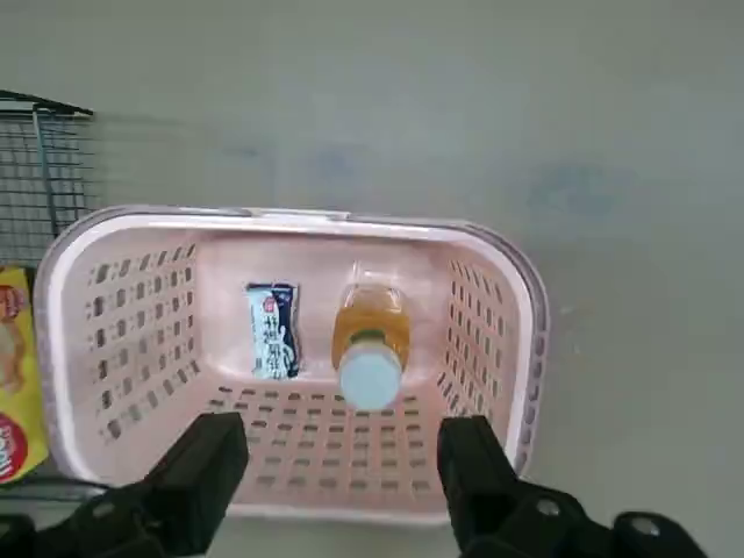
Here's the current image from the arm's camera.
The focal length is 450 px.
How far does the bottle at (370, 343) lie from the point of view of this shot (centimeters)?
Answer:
28.8 centimeters.
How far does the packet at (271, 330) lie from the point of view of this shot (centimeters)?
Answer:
41.5 centimeters.
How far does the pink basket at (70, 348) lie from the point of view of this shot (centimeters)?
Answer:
26.8 centimeters.
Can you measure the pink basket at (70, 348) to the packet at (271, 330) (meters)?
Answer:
0.171 meters.
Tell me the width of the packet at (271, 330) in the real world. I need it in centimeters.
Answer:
4.0 centimeters.
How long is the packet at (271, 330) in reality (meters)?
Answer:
0.089 meters.
